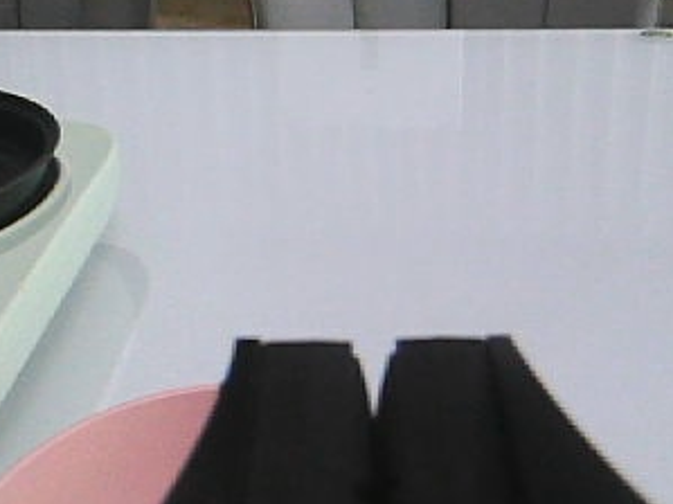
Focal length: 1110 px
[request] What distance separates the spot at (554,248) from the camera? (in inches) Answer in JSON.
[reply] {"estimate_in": 22.5}
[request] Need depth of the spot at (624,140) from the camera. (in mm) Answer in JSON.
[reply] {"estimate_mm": 696}
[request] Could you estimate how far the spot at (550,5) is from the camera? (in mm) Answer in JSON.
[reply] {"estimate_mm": 1290}
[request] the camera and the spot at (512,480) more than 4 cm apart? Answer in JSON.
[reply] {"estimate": true}
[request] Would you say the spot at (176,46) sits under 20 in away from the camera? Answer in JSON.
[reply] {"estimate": false}
